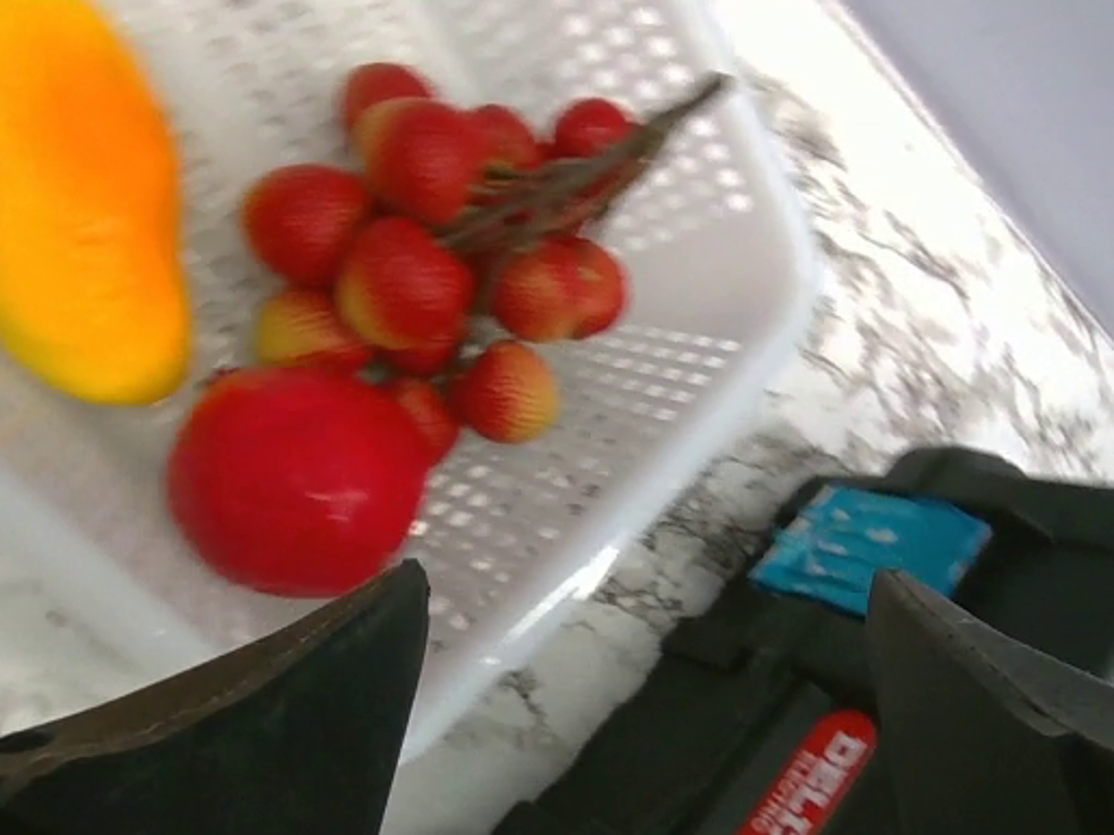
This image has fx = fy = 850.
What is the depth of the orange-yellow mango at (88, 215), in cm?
23.4
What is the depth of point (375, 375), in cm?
29.1
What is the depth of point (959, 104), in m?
0.542
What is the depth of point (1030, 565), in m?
0.340
